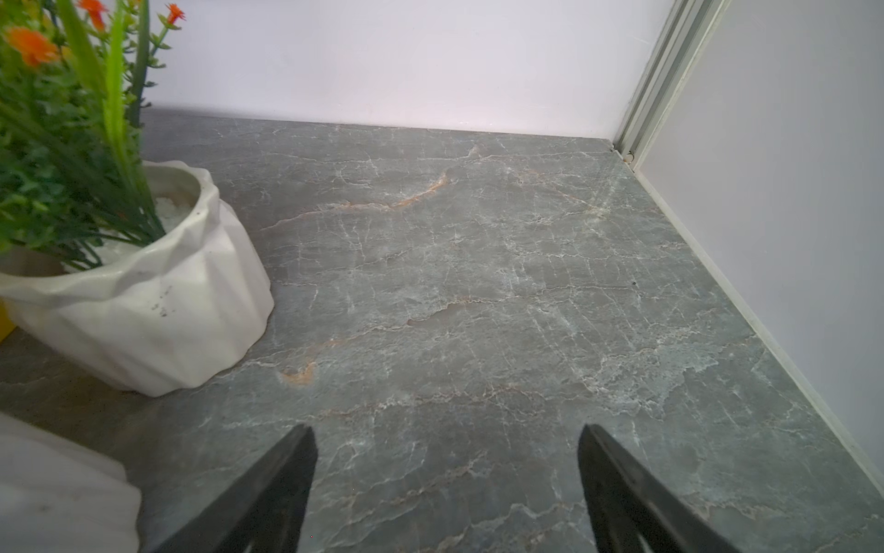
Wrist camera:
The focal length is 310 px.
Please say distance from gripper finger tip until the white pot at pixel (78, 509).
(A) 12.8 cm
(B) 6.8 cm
(A) 12.8 cm
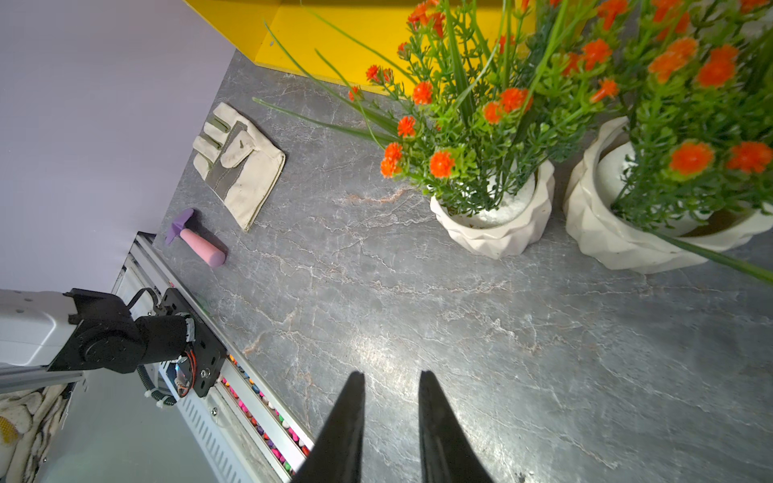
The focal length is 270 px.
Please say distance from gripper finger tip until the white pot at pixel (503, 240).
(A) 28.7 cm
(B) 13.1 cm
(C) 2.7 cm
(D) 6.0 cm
(B) 13.1 cm
